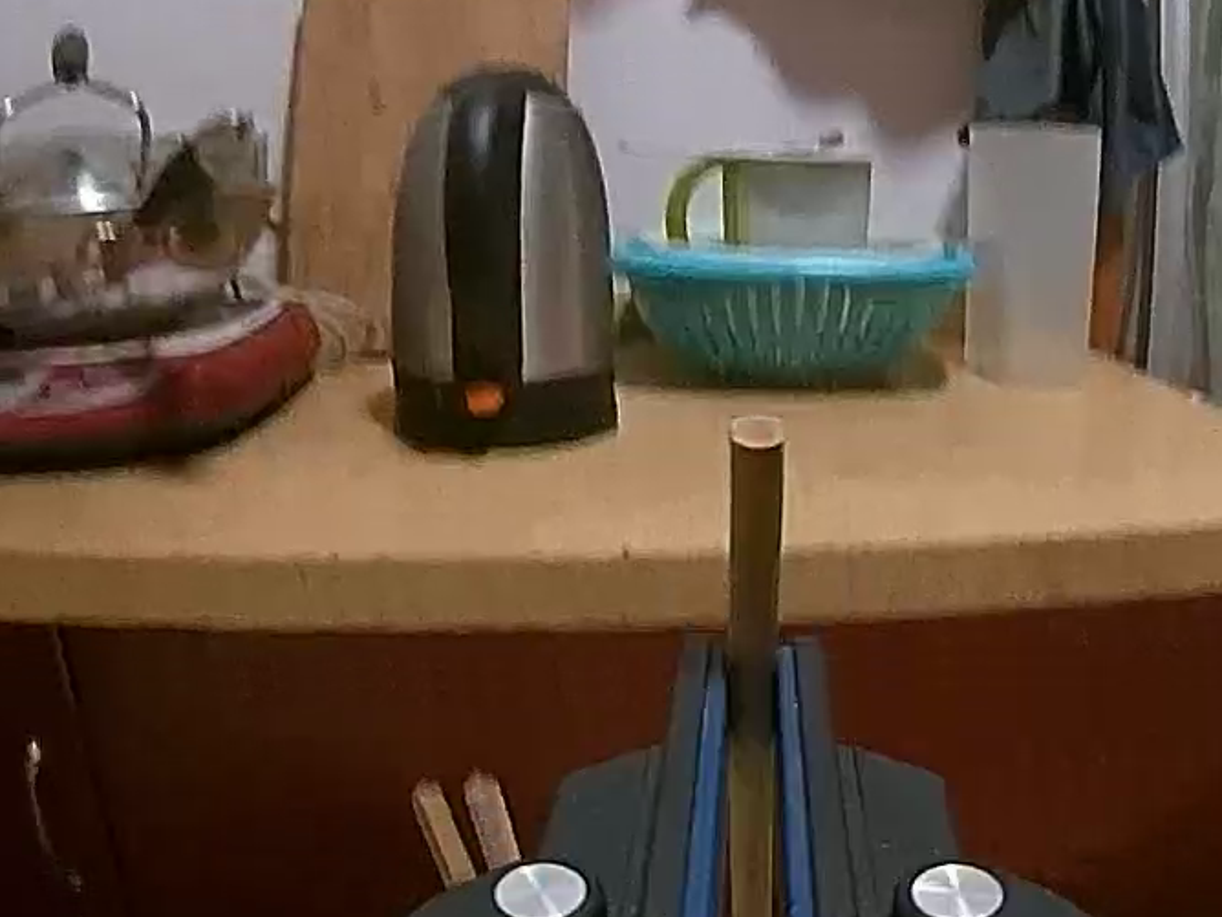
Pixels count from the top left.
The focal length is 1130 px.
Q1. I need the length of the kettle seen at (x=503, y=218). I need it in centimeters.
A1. Around 22.6 centimeters

